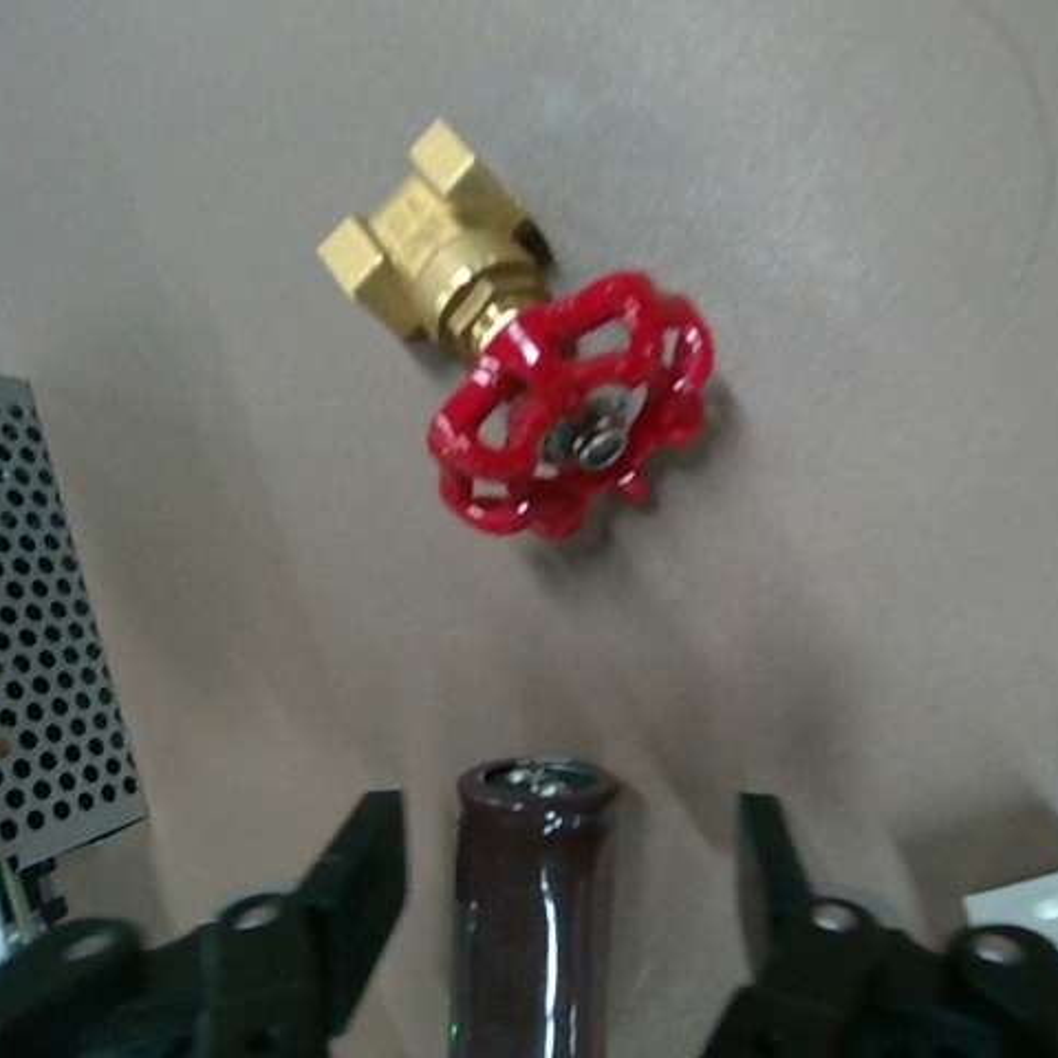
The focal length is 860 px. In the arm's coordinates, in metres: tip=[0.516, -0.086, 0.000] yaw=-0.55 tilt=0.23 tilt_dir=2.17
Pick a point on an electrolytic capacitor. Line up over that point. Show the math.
Electrolytic capacitor: pixel (536, 904)
Spot straight below the gripper: (568, 861)
Gap right in the image ≈ 0.000 m
Gap up in the image ≈ 0.000 m
Image right, in the arm's axes = (cos(yaw), sin(yaw)) = (cos(-0.55), sin(-0.55)) = (0.853, -0.523)
Image up, in the arm's axes = (-sin(yaw), cos(yaw)) = (0.523, 0.853)
Move = gap right × image right + gap up × image up = 0.000 × (0.853, -0.523) + 0.000 × (0.523, 0.853) = (0.000, 0.000) m
Target = tip + move = (0.516, -0.086) + (0.000, 0.000) = (0.516, -0.086) m
Length of the move = √(0.000² + 0.000²) = 0.000 m
Lined up to begin with (within 0.02 m)? 0.000 < 0.02, so yes
